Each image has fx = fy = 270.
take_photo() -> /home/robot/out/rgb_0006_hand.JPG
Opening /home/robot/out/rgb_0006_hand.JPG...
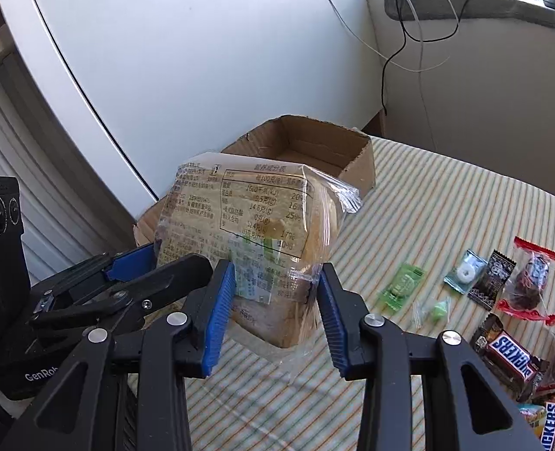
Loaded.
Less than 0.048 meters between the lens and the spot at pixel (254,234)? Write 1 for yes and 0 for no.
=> 0
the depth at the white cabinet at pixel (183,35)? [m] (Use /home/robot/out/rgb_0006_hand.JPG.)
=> 0.258 meters
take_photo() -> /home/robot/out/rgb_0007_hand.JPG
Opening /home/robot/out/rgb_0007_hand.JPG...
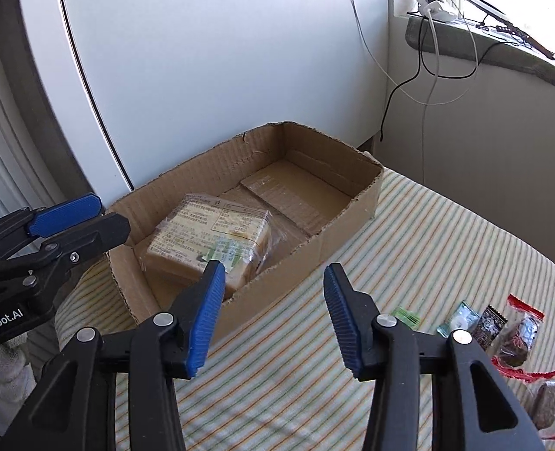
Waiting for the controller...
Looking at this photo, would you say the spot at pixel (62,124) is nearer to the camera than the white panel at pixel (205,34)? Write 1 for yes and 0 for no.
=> 1
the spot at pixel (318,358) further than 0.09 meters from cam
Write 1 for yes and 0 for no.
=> 1
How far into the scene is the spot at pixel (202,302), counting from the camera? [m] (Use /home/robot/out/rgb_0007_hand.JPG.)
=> 0.087 meters
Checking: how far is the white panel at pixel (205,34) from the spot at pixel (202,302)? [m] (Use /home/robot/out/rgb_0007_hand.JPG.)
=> 0.288 meters
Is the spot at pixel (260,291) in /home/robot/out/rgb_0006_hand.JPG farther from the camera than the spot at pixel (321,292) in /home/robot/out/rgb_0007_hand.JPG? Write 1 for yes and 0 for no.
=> 0
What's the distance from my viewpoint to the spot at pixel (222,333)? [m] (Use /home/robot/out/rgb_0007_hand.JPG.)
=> 0.199 meters
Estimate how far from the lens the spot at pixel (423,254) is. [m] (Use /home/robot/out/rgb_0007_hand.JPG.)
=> 0.244 meters
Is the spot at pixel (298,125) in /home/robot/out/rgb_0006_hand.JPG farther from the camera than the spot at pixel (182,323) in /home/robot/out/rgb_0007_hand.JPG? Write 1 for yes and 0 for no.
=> 1
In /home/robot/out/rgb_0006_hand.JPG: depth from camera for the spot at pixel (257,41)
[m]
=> 0.332 meters
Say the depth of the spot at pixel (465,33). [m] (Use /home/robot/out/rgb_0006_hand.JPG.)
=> 0.335 meters
